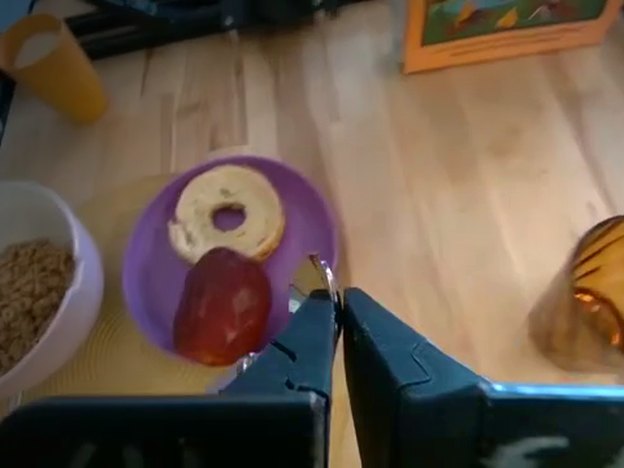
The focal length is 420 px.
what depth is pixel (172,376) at Depth: 14.0 in.
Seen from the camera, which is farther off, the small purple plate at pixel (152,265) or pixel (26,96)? Probably pixel (26,96).
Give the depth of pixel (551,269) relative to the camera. Looks like 13.7 in.
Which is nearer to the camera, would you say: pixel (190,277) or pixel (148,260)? Pixel (190,277) is nearer the lens.
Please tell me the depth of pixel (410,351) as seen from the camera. Approximately 2.8 in.
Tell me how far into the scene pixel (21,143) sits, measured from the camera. Maybe 19.6 in.
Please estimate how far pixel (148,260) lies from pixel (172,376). Straight line: 4.2 in.
